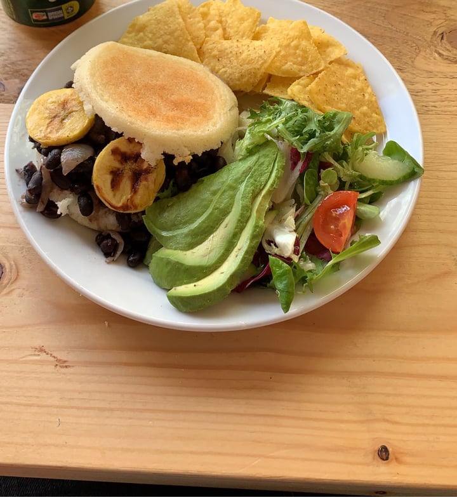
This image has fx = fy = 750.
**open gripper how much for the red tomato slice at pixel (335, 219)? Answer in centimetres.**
Maybe 2.4 cm.

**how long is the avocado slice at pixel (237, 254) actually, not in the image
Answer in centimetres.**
Somewhere around 10.4 cm.

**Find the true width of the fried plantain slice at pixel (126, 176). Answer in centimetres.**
Something like 4.6 cm.

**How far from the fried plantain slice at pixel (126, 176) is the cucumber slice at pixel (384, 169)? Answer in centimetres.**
The distance is about 16.2 cm.

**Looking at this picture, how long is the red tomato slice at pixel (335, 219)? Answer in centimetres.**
Approximately 3.6 cm.

